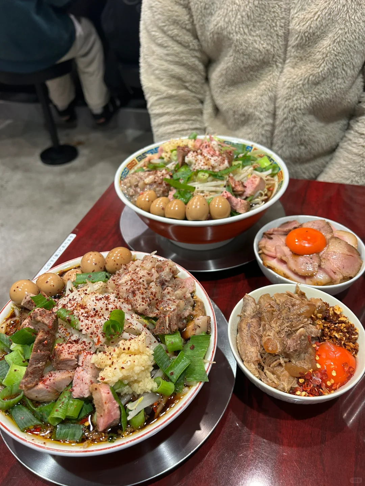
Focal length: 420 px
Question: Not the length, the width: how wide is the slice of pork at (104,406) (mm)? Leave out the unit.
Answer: 24

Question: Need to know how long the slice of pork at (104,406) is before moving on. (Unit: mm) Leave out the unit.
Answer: 48

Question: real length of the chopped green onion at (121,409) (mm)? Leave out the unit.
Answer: 49

